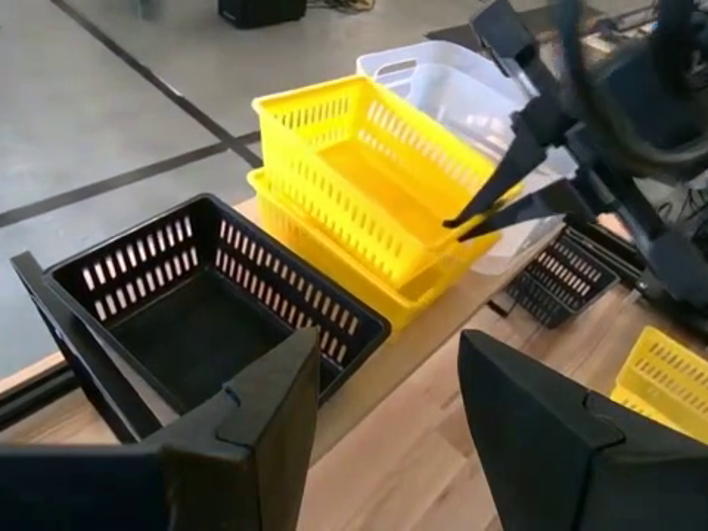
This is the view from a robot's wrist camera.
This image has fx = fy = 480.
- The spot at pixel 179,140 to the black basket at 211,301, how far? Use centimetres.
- ~212.9 centimetres.
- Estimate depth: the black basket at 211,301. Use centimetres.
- ~32.4 centimetres.
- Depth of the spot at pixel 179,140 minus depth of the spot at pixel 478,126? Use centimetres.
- ~173.7 centimetres.
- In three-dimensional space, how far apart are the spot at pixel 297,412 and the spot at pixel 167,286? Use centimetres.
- ~26.8 centimetres.
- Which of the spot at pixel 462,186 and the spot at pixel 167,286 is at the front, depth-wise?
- The spot at pixel 167,286.
